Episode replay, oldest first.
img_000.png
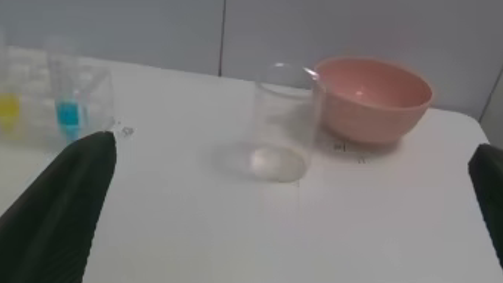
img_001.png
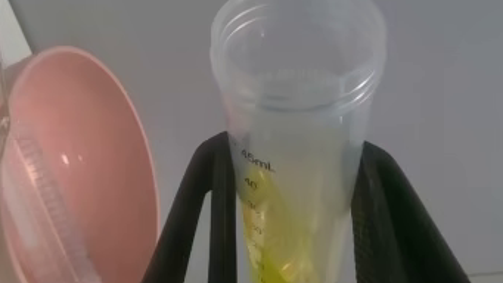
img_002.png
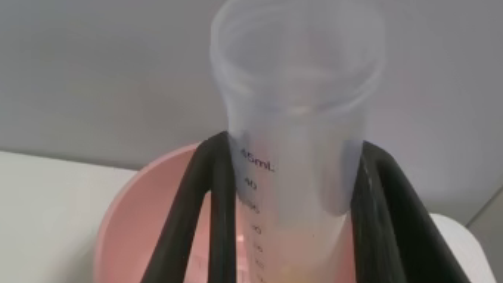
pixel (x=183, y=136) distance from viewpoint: 297 mm
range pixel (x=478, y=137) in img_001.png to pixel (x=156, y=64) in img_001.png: 229 mm
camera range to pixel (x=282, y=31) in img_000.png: 688 mm
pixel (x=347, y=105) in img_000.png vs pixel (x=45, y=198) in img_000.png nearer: pixel (x=45, y=198) in img_000.png
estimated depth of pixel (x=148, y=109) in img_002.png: 282 mm
